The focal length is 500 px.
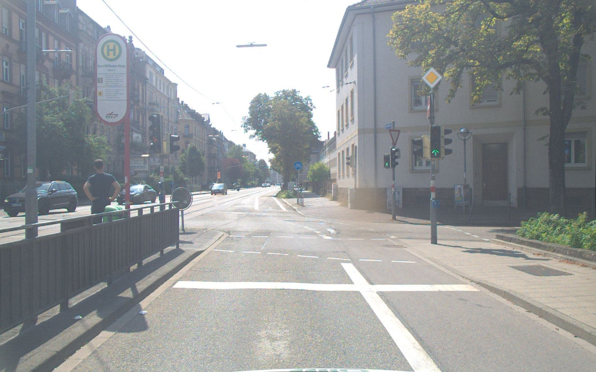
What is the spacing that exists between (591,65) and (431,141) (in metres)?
7.75

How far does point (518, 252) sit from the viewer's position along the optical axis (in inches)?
444

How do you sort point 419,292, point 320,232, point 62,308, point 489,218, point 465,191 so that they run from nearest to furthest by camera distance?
1. point 62,308
2. point 419,292
3. point 320,232
4. point 489,218
5. point 465,191

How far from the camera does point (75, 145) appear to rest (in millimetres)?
38818

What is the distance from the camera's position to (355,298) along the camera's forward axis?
22.8ft

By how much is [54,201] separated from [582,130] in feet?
84.5

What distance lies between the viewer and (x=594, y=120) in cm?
2242

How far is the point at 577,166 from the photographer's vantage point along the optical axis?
2275 centimetres

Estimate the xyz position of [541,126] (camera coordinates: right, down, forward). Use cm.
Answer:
(1123, -253, 2356)

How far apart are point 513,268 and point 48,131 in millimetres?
36940

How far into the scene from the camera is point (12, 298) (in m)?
4.43

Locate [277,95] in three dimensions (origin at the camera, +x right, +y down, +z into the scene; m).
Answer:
(-3.36, -11.16, 66.82)

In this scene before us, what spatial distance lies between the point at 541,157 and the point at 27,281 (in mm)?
23476

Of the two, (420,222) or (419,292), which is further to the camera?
(420,222)

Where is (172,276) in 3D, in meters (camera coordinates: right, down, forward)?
(-2.13, 1.46, 8.18)

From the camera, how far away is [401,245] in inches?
515

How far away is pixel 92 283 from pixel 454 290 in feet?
16.5

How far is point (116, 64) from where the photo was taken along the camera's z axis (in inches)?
312

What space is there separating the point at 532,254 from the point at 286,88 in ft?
194

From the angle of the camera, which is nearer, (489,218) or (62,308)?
(62,308)

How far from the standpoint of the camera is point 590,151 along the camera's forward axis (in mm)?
22521

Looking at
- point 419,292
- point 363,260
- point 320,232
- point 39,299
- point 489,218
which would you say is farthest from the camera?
point 489,218

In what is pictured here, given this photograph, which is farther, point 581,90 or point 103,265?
point 581,90
